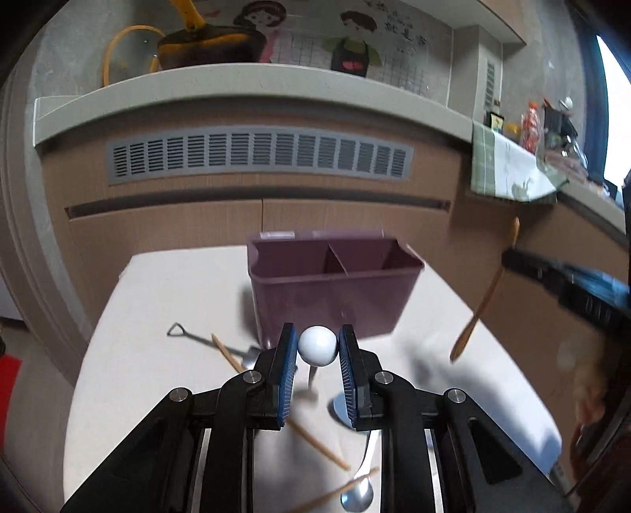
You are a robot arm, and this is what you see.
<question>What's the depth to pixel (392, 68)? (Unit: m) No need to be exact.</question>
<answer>That's 0.75 m.</answer>
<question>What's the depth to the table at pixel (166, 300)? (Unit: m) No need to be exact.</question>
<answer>That's 0.30 m.</answer>
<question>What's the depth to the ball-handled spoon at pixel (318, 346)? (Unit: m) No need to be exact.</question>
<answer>That's 0.11 m.</answer>
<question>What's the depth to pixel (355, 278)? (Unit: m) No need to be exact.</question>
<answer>That's 0.23 m.</answer>
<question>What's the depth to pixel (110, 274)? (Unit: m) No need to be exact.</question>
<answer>That's 0.39 m.</answer>
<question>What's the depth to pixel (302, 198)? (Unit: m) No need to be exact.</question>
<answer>That's 0.44 m.</answer>
